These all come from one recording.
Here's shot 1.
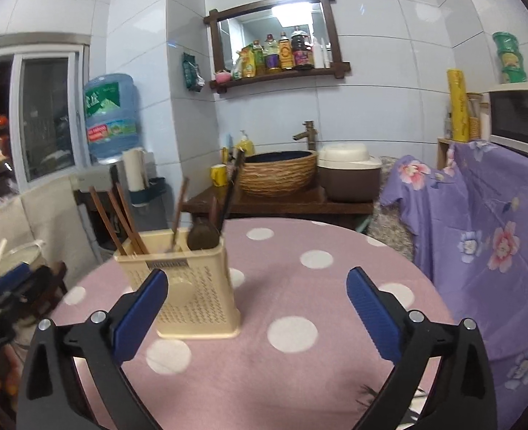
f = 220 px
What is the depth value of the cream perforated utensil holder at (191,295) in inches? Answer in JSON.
{"value_in": 10.0}

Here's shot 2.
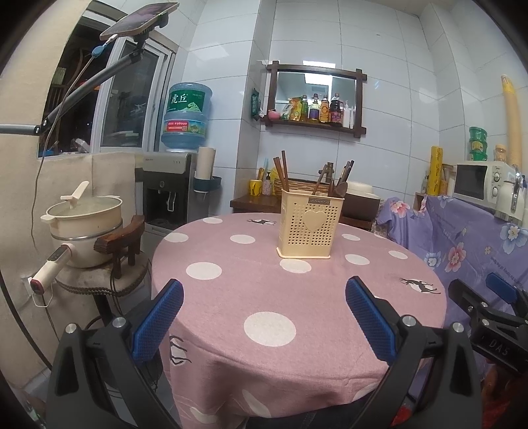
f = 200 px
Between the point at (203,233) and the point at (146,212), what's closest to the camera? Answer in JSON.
{"value": "point at (203,233)"}

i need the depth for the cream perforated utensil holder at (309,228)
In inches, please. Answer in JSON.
{"value_in": 17.9}

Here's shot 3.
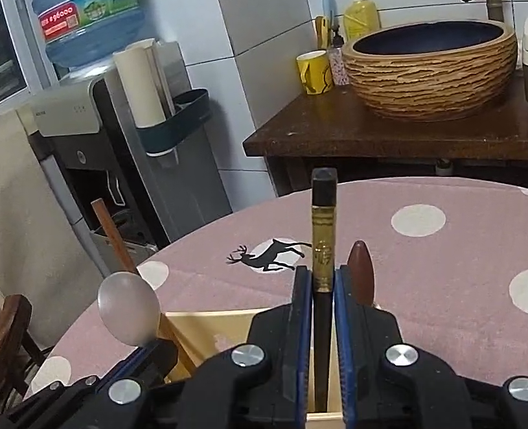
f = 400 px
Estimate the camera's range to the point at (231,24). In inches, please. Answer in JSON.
{"value_in": 32.1}

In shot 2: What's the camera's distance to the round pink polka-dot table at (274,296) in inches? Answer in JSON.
{"value_in": 12.6}

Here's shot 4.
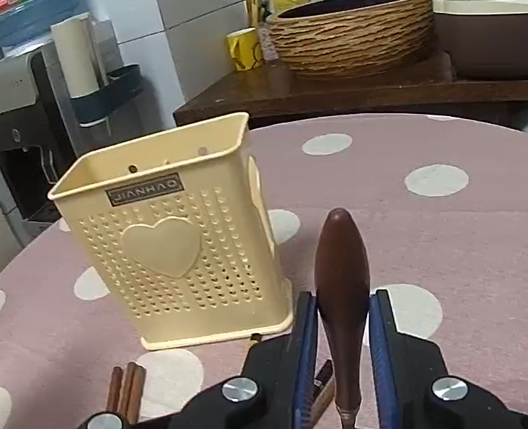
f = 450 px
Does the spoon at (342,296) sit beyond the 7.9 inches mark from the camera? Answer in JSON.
{"value": false}

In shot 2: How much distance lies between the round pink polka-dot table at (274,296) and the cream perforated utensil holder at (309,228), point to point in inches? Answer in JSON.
{"value_in": 7.6}

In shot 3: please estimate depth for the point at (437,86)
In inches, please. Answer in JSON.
{"value_in": 24.4}

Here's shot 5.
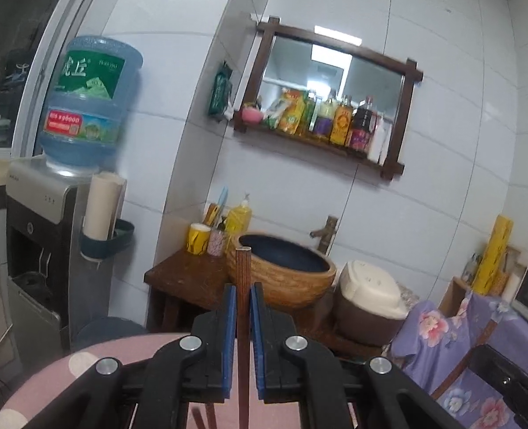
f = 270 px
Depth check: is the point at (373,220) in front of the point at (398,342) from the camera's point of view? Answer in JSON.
{"value": false}

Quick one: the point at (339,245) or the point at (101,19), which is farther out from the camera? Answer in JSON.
{"value": "point at (339,245)"}

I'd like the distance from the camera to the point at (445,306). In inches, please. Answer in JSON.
{"value_in": 42.7}

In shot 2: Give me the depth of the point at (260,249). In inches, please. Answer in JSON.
{"value_in": 19.9}

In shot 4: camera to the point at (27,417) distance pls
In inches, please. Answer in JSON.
{"value_in": 12.4}

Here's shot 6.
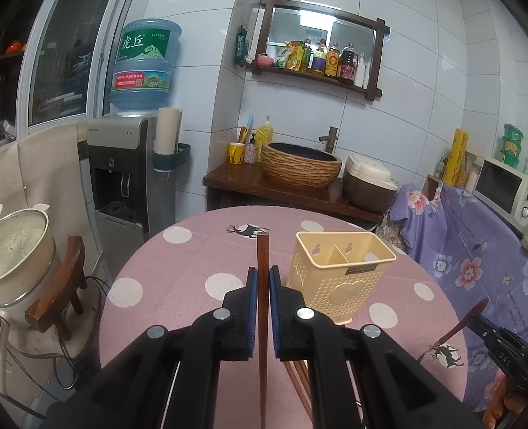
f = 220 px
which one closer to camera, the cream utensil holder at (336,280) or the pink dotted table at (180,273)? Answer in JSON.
{"value": "cream utensil holder"}

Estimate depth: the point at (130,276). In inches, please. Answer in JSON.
{"value_in": 13.1}

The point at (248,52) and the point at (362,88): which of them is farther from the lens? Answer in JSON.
{"value": "point at (362,88)"}

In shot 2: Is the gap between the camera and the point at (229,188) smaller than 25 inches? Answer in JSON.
{"value": false}

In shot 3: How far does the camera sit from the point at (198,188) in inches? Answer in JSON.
{"value_in": 40.4}

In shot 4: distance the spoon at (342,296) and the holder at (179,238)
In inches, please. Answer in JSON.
{"value_in": 7.5}

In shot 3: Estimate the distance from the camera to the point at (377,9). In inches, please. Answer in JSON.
{"value_in": 38.0}

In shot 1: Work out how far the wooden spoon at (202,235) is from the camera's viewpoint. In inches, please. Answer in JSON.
{"value_in": 9.0}

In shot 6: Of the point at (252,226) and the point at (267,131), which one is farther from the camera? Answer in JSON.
{"value": "point at (267,131)"}

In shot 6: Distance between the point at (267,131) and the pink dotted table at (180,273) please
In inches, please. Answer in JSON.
{"value_in": 37.5}

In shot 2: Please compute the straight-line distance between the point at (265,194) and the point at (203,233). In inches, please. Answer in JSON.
{"value_in": 34.3}

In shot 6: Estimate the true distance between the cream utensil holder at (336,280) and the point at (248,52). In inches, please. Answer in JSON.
{"value_in": 39.8}

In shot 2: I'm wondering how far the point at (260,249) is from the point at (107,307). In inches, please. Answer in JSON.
{"value_in": 24.1}

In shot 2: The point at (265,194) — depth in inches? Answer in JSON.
{"value_in": 54.7}

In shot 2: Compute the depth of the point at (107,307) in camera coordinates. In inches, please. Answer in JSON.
{"value_in": 20.6}

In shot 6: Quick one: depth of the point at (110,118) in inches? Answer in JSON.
{"value_in": 23.1}

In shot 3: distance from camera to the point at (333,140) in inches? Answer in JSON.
{"value_in": 30.0}

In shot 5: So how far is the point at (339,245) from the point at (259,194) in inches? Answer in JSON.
{"value_in": 16.4}

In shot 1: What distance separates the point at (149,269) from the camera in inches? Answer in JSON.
{"value_in": 9.3}

